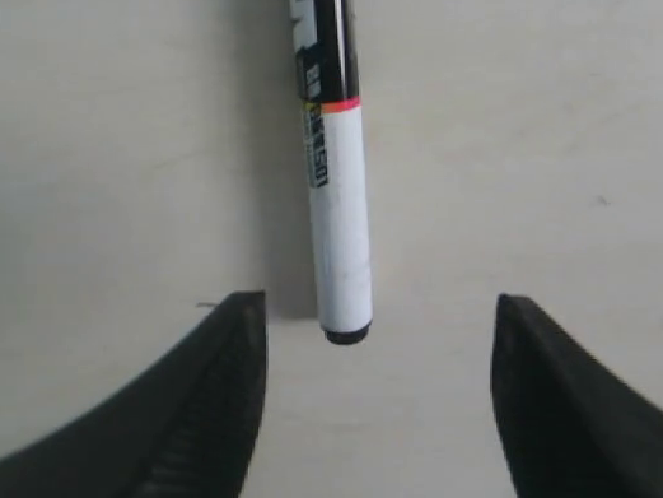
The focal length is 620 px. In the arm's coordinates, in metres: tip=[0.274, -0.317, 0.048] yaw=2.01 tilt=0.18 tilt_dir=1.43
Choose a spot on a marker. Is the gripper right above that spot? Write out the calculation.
Marker: pixel (340, 227)
Where the gripper would land: (361, 223)
Offset right in the image ≈ -0.005 m
Offset up in the image ≈ 0.000 m
Image right, in the arm's axes = (cos(yaw), sin(yaw)) = (cos(2.01), sin(2.01)) = (-0.425, 0.905)
Image up, in the arm's axes = (-sin(yaw), cos(yaw)) = (-0.905, -0.425)
Move = offset right * image right + offset up * image up = -0.005 * (-0.425, 0.905) + 0.000 * (-0.905, -0.425) = (0.002, -0.005) m
Goal = tip + move = (0.274, -0.317) + (0.002, -0.005) = (0.276, -0.322) m
Length of the move = sqrt(0.002^2 + (-0.005)^2) = 0.005 m
Lined up (within 0.02 m)? 0.005 < 0.02, so yes
